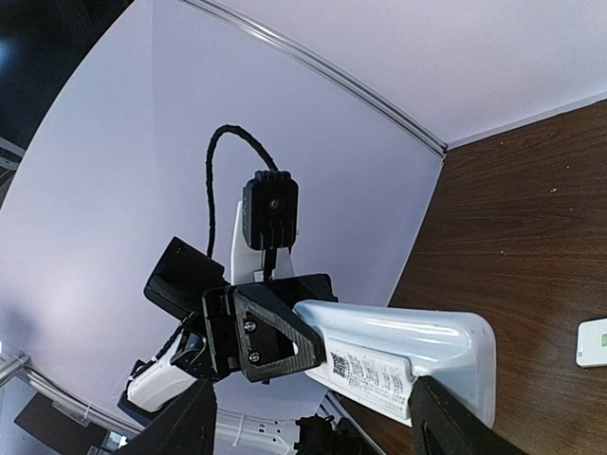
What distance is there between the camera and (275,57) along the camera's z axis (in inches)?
28.35

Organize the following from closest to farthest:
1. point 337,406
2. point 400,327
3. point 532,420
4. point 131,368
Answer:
1. point 400,327
2. point 532,420
3. point 131,368
4. point 337,406

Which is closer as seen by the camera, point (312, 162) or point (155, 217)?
point (155, 217)

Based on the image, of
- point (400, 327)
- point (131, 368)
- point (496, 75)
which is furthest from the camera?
point (131, 368)

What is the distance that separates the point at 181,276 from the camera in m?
0.27

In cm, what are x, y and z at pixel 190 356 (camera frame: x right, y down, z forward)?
(-12.8, 14.2, 31.3)

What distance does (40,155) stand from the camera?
1.760ft

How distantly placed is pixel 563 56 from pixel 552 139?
0.16 m

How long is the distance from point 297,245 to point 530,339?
0.51 metres

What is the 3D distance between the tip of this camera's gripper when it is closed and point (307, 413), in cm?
76.5

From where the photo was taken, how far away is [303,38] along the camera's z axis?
697 millimetres

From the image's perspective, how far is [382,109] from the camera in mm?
792

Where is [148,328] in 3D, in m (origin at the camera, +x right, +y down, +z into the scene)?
(-0.341, 0.220, 0.607)

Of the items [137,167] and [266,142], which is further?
[266,142]

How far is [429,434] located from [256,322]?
5.37 inches

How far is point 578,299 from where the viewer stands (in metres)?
0.31

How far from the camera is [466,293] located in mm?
518

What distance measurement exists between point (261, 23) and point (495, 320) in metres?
0.82

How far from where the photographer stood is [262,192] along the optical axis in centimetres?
21.0

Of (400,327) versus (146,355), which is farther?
(146,355)

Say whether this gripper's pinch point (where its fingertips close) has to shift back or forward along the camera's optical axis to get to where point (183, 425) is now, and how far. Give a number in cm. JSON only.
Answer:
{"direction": "back", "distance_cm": 2.6}

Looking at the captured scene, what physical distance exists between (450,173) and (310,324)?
2.263ft

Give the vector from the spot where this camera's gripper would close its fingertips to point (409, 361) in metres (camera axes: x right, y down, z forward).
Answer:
(0.032, -0.010, 0.004)

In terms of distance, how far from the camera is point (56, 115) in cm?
54.8

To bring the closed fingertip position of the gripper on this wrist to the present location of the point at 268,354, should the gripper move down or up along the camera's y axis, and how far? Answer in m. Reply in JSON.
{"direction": "down", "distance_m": 0.028}

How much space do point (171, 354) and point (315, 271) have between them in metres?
0.43

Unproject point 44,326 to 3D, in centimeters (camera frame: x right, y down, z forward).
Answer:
(-59.4, 22.8, 52.9)
